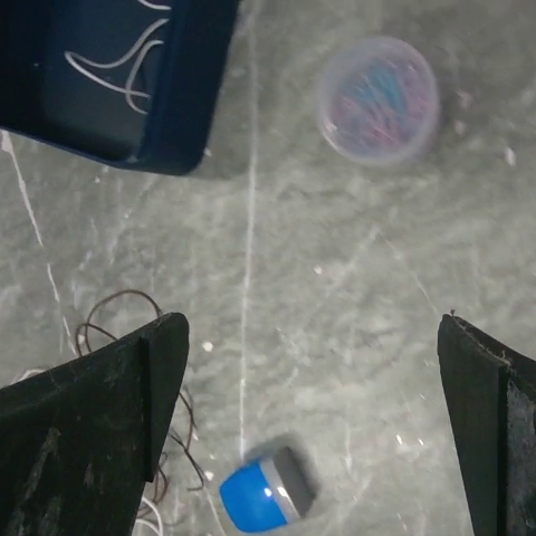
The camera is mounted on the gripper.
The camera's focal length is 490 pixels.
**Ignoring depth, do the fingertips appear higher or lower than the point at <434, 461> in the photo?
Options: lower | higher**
higher

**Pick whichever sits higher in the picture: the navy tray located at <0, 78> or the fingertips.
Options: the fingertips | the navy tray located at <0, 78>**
the navy tray located at <0, 78>

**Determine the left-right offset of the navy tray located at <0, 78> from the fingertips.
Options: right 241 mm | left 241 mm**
left 241 mm

